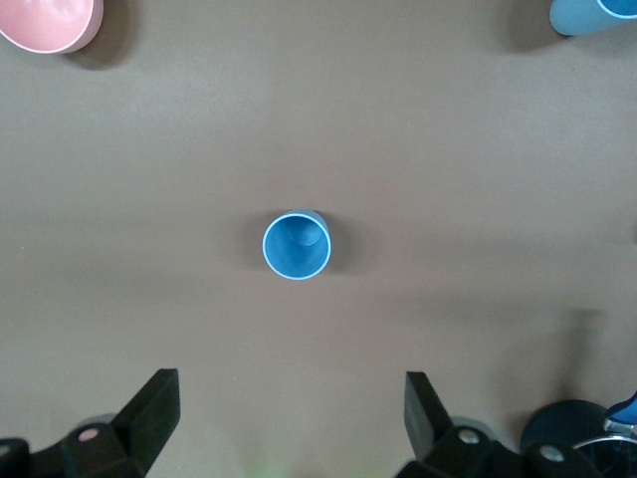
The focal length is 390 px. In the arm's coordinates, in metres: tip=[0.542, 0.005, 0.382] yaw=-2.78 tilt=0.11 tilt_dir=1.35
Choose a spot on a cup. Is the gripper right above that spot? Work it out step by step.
Cup: pixel (297, 243)
Spot straight below the gripper: (324, 239)
Error right in the image: about -0.044 m
Error up in the image: about -0.025 m
Image right, in the arm's axes = (cos(yaw), sin(yaw)) = (cos(-2.78), sin(-2.78)) = (-0.935, -0.354)
Image up, in the arm's axes = (-sin(yaw), cos(yaw)) = (0.354, -0.935)
Move = error right * image right + error up * image up = -0.044 * (-0.935, -0.354) + (-0.025) * (0.354, -0.935) = (0.032, 0.039) m
Goal = tip + move = (0.542, 0.005) + (0.032, 0.039) = (0.574, 0.044) m
Length of the move = sqrt(0.032^2 + 0.039^2) = 0.050 m
Lined up (within 0.02 m)? 0.050 >= 0.02, so no
